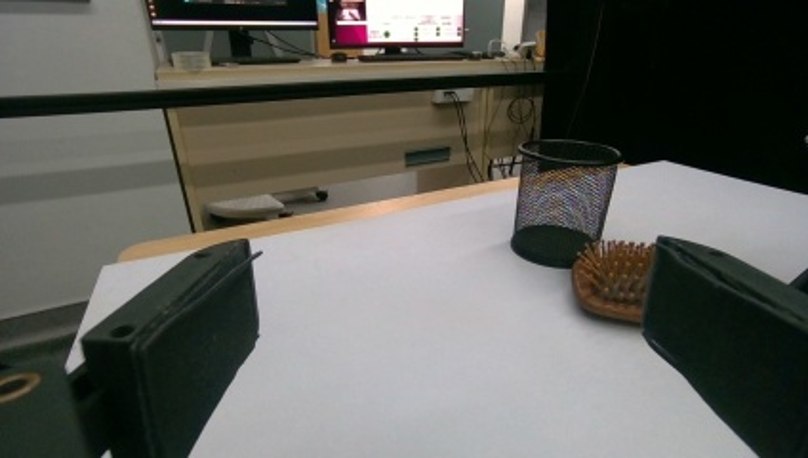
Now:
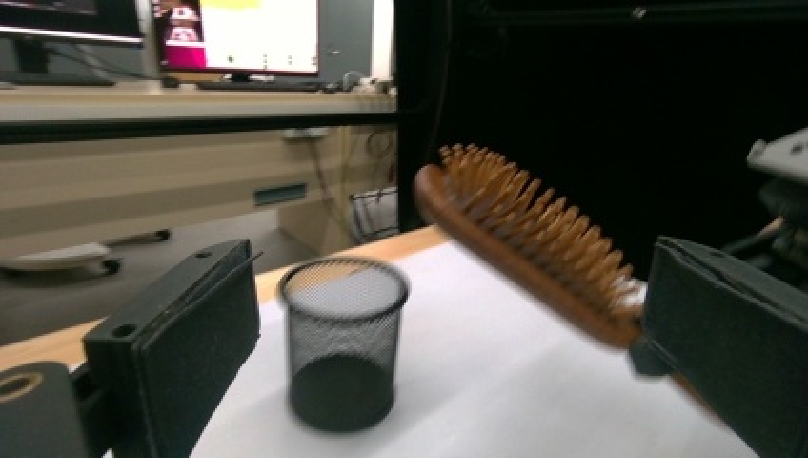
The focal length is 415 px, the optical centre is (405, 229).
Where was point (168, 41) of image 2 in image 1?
[338, 21]
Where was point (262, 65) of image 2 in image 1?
[413, 38]
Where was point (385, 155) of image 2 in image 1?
[526, 120]
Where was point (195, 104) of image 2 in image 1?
[361, 71]
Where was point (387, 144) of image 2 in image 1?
[528, 109]
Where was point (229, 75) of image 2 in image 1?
[384, 50]
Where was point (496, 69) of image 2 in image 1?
[656, 22]
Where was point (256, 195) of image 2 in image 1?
[406, 156]
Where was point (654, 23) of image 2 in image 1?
out of view
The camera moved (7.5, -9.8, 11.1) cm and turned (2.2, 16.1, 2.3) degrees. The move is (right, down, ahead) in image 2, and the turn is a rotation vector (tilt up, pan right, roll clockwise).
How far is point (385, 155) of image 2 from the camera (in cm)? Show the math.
Match in image 1: (526, 120)
Lens distortion: small
Without the rotation = (526, 120) rotated by (-2.2, -16.1, -2.3) degrees = (402, 139)
Parallax in x = 402 - 385 = 17 px
Pixels from centre = 402 - 405 = -3 px
Depth = (focal length * move right - pixels from centre * move ahead) / parallax = (415 * 7.5 - (-3) * 11.1) / 17 = (3112.5 - (-33.3)) / 17 = 3145.8 / 17 = 185.0 cm
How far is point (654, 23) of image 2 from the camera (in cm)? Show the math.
Match in image 1: out of view, so can't triangulate
Estimated depth ≈ 102.7 cm
